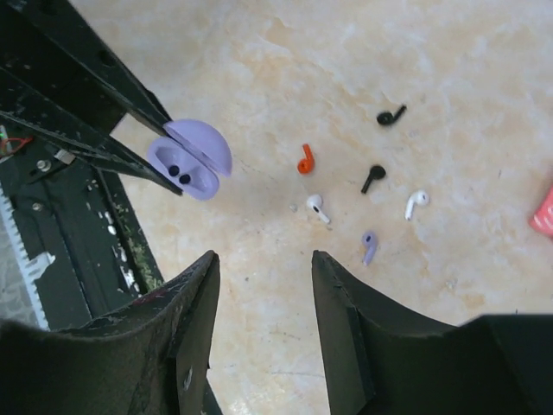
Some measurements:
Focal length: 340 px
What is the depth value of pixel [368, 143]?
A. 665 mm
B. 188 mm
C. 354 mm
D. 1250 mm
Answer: C.
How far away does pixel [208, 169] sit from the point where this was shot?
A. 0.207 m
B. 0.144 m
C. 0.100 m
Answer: A.
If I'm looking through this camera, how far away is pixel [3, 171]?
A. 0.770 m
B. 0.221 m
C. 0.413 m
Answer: C.
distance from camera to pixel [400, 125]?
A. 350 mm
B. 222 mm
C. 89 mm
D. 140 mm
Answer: A.
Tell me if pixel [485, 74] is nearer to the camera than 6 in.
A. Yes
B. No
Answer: B.
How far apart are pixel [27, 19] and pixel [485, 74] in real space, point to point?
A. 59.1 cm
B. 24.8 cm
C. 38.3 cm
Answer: C.
